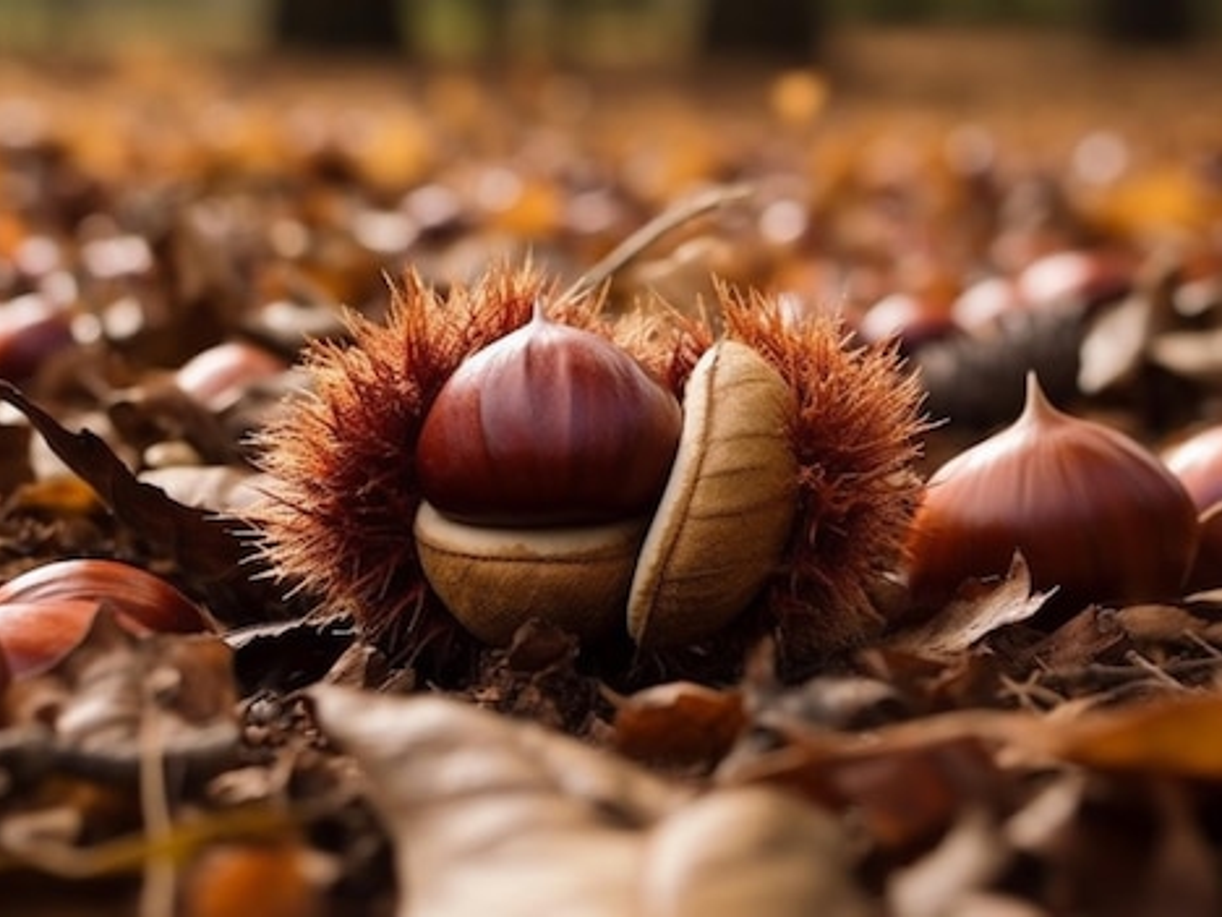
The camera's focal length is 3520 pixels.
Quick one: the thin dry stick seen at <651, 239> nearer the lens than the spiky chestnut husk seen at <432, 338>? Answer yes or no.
no
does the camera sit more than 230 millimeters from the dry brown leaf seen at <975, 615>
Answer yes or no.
yes
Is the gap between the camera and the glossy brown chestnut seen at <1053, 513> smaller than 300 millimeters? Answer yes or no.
no
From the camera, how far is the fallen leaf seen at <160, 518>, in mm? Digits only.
419
